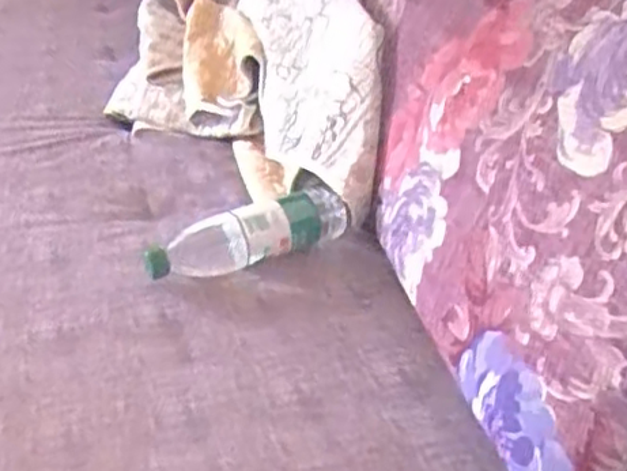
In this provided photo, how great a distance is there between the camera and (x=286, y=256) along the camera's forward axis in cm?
90.2

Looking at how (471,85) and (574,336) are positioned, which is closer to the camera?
(574,336)

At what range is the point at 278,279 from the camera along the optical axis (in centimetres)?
88.2

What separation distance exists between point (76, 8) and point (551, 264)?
4.657 ft

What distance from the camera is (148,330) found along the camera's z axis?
786mm

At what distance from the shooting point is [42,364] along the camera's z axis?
2.417 ft

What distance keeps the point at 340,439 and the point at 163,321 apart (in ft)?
0.742

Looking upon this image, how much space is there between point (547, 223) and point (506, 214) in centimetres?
5.6

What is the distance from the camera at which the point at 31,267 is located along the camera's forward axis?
0.861 m

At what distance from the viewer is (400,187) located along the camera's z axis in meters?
0.840

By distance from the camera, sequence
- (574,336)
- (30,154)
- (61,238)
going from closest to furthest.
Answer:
(574,336), (61,238), (30,154)

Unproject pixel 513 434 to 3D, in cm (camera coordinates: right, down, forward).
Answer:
(14.5, 14.5, 58.8)

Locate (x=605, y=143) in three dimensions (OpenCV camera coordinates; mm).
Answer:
(205, -64, 566)

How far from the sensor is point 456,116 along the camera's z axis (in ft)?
2.517

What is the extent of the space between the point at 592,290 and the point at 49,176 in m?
0.740

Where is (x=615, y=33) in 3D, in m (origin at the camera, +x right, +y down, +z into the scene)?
(0.224, -0.150, 0.599)

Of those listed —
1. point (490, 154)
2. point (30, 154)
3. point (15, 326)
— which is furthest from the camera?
point (30, 154)

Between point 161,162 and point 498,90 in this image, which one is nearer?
point 498,90

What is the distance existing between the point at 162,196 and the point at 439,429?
1.633 feet

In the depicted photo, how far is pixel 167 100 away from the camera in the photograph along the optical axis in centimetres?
119.0

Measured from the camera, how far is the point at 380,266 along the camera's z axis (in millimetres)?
903

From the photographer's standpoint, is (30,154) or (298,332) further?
(30,154)

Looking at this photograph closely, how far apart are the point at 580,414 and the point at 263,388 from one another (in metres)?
0.289
